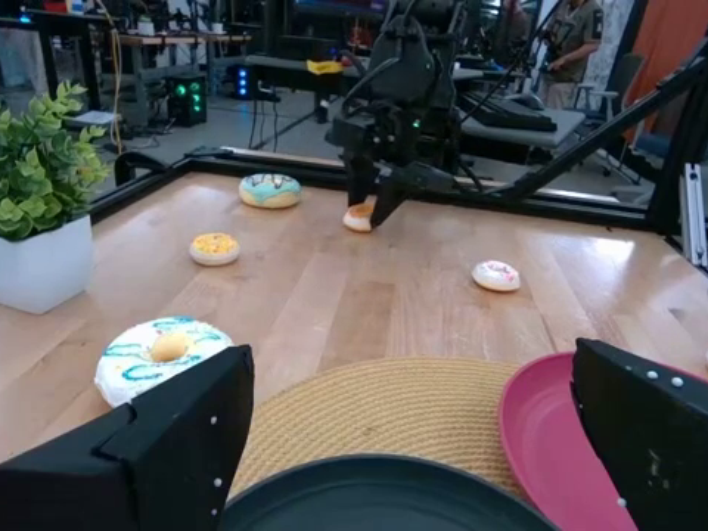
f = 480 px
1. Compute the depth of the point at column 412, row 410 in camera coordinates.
About 12.6 inches from the camera.
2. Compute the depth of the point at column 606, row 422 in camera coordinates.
About 3.6 inches from the camera.
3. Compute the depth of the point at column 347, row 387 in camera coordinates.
About 13.3 inches from the camera.
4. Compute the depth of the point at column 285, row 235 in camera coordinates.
About 22.7 inches from the camera.
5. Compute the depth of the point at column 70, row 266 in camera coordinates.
About 15.5 inches from the camera.
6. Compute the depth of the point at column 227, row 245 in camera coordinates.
About 19.8 inches from the camera.
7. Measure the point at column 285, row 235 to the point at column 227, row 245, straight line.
Best guess: 3.5 inches.
